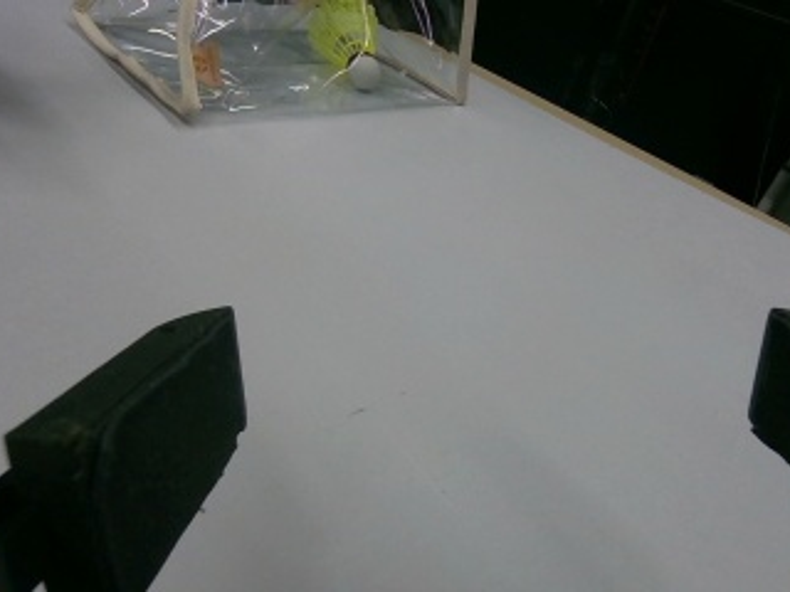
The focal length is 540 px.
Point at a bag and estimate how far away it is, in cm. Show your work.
Pixel: (262, 57)
Opposite edges: (114, 62), (470, 62)
Size in the image = 470 - 114 = 356 px
Real size ≈ 27.4 cm
Distance from the camera = focal length × real size / size in the image = 540 × 27.4 / 356 = 41.6 cm
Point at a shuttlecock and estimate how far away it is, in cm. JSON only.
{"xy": [341, 30], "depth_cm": 45.7}
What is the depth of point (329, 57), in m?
0.470
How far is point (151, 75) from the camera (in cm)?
36.7
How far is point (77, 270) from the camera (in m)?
0.218
